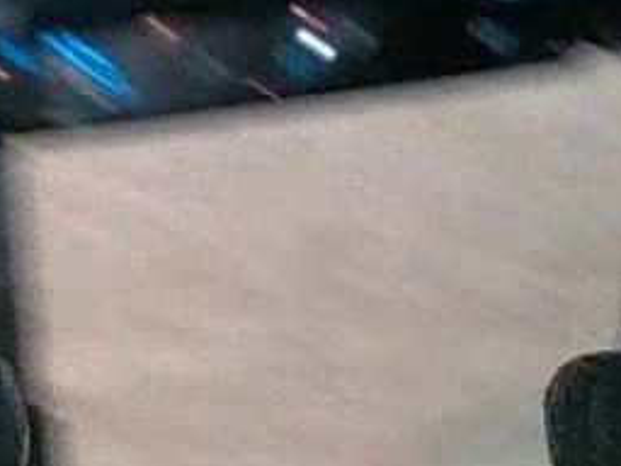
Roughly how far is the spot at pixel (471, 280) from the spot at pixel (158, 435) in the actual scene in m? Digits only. 0.160
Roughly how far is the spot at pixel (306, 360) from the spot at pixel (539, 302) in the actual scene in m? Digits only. 0.116
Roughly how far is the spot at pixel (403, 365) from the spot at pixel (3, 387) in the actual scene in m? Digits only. 0.384
